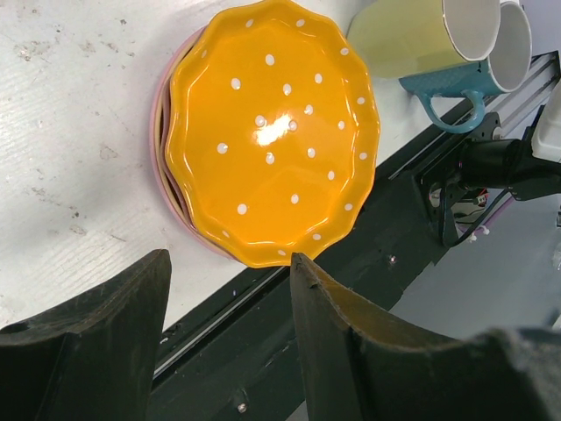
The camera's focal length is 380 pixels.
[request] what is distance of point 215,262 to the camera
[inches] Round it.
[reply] 13
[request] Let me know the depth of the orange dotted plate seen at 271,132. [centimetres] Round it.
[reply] 29
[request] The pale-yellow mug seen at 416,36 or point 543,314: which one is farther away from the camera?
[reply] point 543,314
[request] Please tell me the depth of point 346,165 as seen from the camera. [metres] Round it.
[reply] 0.34
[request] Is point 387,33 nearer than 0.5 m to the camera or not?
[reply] Yes
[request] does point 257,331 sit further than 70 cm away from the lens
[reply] No
